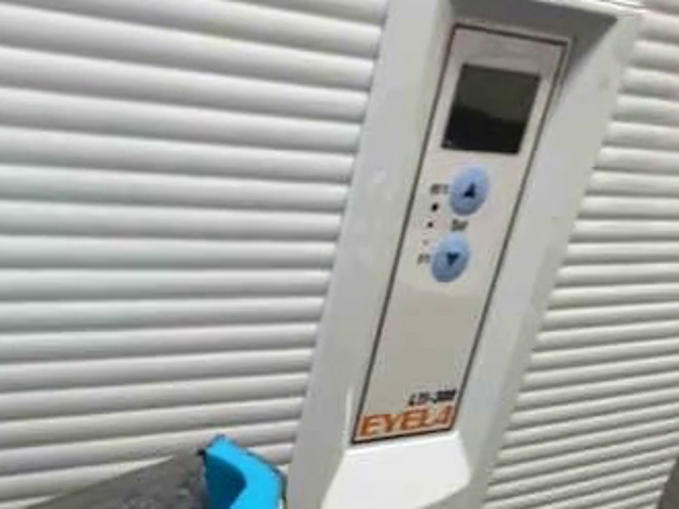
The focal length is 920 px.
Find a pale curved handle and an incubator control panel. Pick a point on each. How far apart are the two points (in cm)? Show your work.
Pale curved handle: at (398, 477), depth ≈ 27.6 cm
Incubator control panel: at (412, 328), depth ≈ 25.2 cm
Difference in the image plane ≈ 4.3 cm
Depth difference = 27.6 - 25.2 = 2.4 cm
Distance = √(difference in the image plane² + depth difference²) = √(4.3² + 2.4²) = 4.9 cm
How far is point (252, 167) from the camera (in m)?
0.203
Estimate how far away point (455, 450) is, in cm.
28.4
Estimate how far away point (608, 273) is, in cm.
28.2
